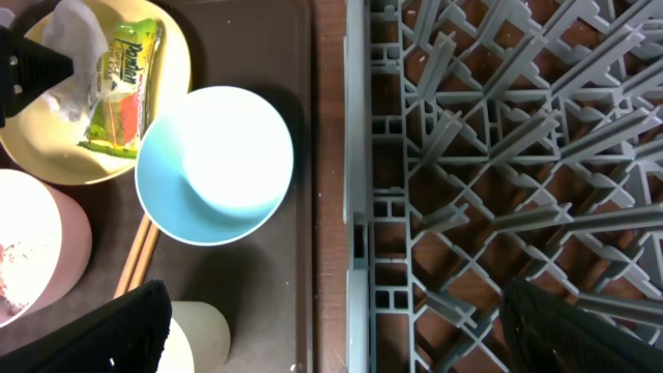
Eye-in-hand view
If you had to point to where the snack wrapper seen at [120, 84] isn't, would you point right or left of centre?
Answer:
right
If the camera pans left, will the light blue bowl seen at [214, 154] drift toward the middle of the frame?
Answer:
yes
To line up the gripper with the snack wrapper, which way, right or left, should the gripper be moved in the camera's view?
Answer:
left
